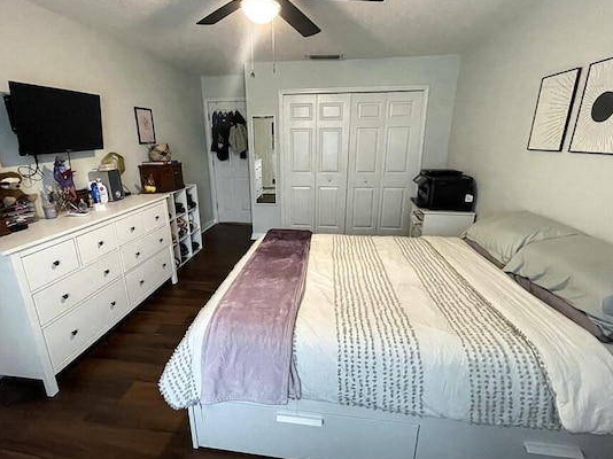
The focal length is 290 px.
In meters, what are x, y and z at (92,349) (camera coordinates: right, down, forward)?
(-1.56, 0.87, 2.04)

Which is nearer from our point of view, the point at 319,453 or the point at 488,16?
the point at 319,453

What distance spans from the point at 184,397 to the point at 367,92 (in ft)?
12.3

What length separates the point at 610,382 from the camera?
1070 millimetres

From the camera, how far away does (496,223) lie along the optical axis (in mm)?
2101

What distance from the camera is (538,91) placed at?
2.13m

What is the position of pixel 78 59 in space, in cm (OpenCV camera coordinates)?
(-188, -140, 229)

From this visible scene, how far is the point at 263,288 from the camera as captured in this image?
4.97 ft

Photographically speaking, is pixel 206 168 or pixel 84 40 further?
pixel 206 168

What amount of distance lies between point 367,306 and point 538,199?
1.60 m

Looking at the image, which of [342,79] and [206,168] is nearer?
[342,79]

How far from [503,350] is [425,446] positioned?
0.55m

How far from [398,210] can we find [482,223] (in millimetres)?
1888

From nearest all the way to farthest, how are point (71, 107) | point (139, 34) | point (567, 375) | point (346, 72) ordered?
point (567, 375), point (71, 107), point (139, 34), point (346, 72)

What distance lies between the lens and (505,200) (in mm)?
2499

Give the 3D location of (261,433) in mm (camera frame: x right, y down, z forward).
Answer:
(-216, 943, 1357)

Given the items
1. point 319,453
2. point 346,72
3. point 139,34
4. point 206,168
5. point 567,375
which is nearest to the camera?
point 567,375

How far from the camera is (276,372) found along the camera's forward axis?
118cm

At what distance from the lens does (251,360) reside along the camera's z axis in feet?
3.91

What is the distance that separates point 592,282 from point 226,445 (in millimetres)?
1764

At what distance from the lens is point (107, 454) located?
139 centimetres

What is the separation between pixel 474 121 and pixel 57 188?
12.6 ft

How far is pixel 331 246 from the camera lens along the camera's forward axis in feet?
7.26
